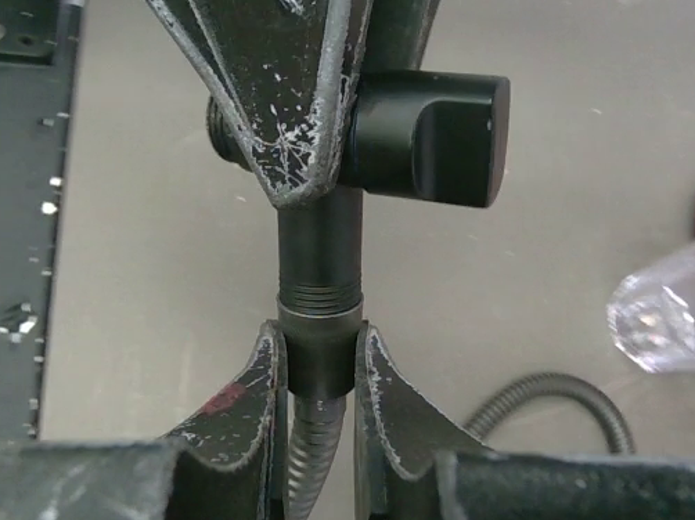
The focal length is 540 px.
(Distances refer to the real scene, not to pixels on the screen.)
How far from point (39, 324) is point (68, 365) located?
27mm

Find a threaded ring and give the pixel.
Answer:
(317,298)

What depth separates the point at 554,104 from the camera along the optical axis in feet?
1.371

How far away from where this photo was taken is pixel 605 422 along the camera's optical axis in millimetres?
338

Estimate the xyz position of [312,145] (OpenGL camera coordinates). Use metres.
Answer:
(-0.007, 0.021, -0.102)

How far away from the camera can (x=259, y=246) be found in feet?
1.081

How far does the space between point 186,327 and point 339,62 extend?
9.41 inches

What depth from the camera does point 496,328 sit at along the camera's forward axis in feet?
1.137

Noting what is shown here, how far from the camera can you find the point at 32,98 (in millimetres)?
325

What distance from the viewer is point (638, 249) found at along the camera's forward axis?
1.286 ft

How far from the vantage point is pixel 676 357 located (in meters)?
0.330

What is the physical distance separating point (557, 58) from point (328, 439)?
1.307ft

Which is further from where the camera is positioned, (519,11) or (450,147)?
(519,11)

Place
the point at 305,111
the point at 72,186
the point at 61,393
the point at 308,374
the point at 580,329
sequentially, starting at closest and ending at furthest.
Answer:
the point at 305,111
the point at 308,374
the point at 61,393
the point at 72,186
the point at 580,329

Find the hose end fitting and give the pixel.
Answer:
(317, 363)

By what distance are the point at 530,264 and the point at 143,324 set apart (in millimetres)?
249

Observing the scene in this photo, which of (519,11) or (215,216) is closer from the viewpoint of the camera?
(215,216)

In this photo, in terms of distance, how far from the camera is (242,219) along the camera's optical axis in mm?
333

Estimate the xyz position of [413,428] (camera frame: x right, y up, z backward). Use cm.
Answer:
(1.0, -2.6, -8.3)
